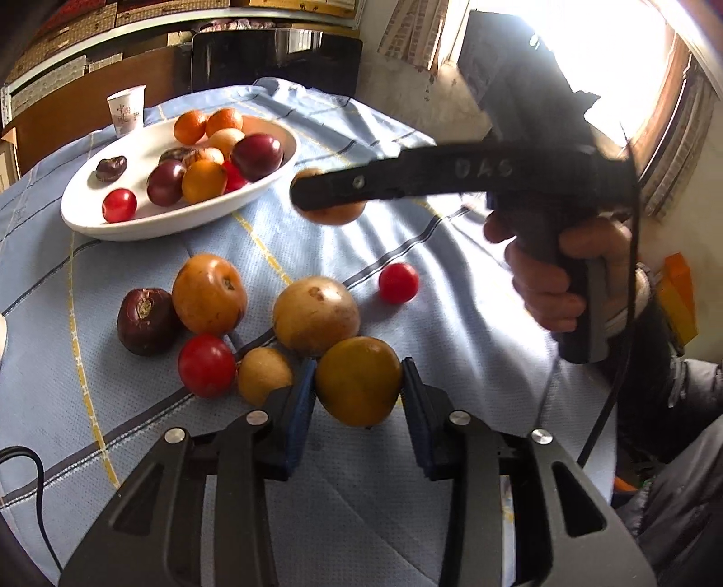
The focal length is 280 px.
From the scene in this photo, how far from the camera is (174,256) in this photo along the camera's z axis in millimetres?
168

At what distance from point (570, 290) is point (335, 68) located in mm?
1630

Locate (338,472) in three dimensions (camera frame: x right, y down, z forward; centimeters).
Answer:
(-0.9, 8.1, 11.2)

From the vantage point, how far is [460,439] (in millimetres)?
69

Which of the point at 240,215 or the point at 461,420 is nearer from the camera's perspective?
the point at 461,420

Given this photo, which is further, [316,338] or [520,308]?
[520,308]

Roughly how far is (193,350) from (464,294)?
0.183 metres

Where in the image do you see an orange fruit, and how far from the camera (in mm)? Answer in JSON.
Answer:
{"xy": [209, 294], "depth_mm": 121}

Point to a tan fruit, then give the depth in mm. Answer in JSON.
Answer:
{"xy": [316, 315], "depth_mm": 130}

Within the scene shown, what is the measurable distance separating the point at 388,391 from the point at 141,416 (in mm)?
128

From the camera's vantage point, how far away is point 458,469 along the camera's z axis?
0.061 meters

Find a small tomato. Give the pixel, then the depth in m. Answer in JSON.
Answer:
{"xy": [399, 282], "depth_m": 0.177}

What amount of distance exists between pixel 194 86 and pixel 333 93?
0.784 m

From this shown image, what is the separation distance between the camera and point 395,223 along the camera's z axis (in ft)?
0.809

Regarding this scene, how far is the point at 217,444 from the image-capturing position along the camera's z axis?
0.066m

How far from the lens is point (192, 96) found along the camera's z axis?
1.319 feet

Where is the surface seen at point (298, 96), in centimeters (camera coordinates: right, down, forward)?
(-12.5, -42.5, 46.6)

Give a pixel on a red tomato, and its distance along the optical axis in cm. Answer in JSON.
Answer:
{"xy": [207, 366], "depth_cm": 10.9}

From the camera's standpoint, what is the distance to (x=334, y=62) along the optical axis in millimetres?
1098

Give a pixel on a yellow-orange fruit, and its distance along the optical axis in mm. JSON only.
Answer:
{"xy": [358, 382], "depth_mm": 100}

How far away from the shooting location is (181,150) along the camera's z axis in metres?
0.208
